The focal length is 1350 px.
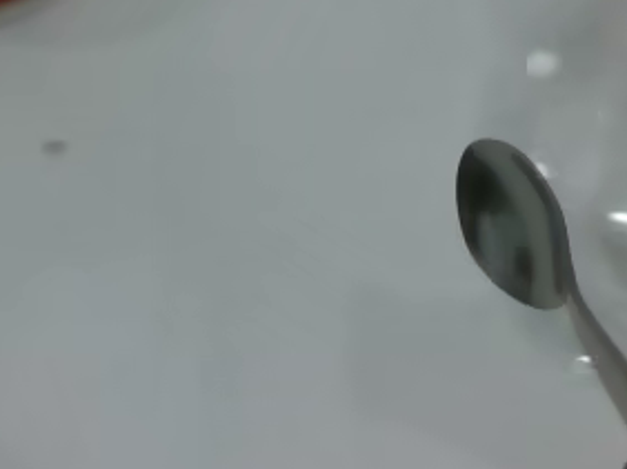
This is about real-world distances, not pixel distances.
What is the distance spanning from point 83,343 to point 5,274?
38 millimetres

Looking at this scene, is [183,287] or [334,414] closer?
[334,414]

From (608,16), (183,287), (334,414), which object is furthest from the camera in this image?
(183,287)

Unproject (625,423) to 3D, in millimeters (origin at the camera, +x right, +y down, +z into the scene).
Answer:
(56, 34, 252)

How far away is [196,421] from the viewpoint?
1.041 ft

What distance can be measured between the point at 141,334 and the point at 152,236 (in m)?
0.024

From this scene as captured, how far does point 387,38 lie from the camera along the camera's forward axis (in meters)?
0.294

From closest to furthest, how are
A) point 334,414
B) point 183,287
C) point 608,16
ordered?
point 608,16 → point 334,414 → point 183,287

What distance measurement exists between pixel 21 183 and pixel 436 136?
0.439 feet

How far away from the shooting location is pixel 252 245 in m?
0.312

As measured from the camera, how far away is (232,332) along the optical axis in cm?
31.3

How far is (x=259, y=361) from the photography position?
0.307 meters

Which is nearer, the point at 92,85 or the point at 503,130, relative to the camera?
the point at 503,130

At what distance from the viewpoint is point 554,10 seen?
0.269m

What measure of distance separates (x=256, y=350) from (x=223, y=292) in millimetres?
17

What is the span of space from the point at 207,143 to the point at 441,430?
0.092 meters

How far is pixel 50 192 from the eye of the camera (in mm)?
357

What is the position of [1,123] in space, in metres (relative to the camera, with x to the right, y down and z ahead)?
(-0.087, -0.031, 0.372)

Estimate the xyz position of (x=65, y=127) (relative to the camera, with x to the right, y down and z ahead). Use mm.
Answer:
(-66, -28, 356)

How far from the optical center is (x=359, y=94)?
29.7 centimetres

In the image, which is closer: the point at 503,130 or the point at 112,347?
the point at 503,130

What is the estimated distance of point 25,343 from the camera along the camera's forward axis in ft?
1.174

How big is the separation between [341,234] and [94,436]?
9.0 centimetres
